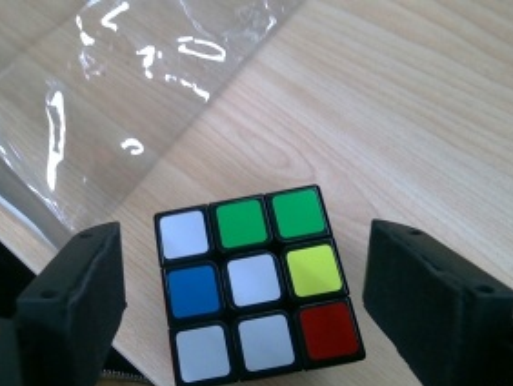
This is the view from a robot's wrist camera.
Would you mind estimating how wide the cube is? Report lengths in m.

0.061m

